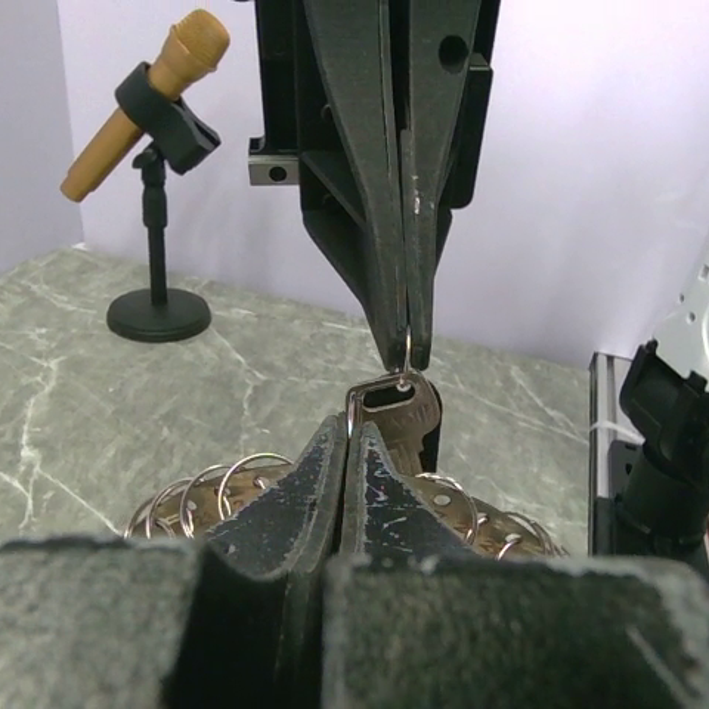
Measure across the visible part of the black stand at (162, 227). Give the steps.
Physical size ~ 23.9 cm
Endpoints: (158, 342), (168, 100)
Size in the image = sqrt((168 - 158)**2 + (342 - 100)**2) = 242 px
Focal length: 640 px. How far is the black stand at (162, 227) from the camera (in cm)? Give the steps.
Depth = focal length * physical size / size in the image = 640 * 23.9 / 242 = 63.2 cm
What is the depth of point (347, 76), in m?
0.16
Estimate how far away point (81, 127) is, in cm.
82.4
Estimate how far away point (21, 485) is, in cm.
46.7
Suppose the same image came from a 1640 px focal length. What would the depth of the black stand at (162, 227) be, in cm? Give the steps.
Depth = focal length * physical size / size in the image = 1640 * 23.9 / 242 = 162.0 cm
